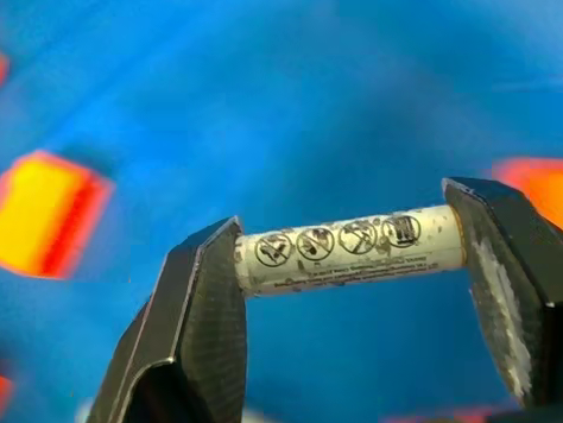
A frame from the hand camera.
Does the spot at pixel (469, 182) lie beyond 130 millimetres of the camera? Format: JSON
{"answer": false}
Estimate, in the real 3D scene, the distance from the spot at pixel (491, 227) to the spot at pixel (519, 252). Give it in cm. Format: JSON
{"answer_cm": 0.8}
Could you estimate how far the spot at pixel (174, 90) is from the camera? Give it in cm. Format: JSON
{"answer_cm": 15.4}
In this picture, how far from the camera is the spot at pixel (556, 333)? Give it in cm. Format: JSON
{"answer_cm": 6.2}
